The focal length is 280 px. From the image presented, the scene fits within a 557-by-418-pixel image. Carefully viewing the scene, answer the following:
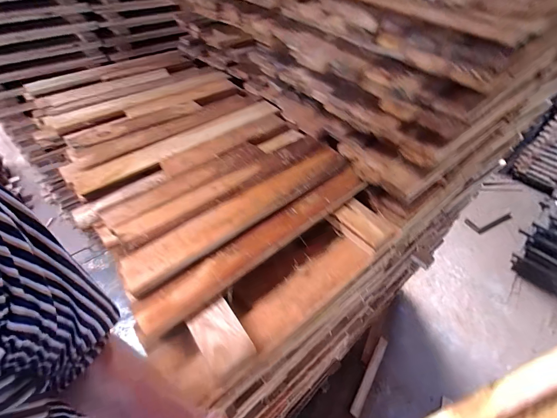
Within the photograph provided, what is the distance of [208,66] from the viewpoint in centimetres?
92.6

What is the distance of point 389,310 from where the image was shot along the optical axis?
6.092 feet

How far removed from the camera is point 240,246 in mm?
473

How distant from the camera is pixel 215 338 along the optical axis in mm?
394

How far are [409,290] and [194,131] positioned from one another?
2179 millimetres

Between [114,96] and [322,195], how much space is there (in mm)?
667

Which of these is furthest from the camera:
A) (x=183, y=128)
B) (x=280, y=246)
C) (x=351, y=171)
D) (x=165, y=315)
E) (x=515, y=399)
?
(x=183, y=128)

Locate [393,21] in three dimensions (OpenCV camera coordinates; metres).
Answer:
(0.185, -0.301, 0.445)

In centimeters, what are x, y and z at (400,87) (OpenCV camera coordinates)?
(19.9, -19.9, 45.2)

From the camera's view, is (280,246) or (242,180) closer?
(280,246)

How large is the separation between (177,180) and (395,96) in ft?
1.396

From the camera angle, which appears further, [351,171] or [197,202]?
[351,171]

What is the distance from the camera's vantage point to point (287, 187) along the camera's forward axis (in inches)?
21.81

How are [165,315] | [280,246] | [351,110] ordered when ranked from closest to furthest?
[165,315], [280,246], [351,110]

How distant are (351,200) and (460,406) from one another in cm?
40.6

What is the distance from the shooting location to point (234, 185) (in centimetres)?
53.9

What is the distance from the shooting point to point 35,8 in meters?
1.109

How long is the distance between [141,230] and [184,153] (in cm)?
22.0

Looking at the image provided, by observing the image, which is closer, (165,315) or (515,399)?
(515,399)

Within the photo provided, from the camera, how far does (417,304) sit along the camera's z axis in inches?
87.95

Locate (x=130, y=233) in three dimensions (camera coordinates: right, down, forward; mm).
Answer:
(-241, 39, 452)

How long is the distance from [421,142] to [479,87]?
11.6 centimetres

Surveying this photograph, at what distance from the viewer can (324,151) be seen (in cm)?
63.3
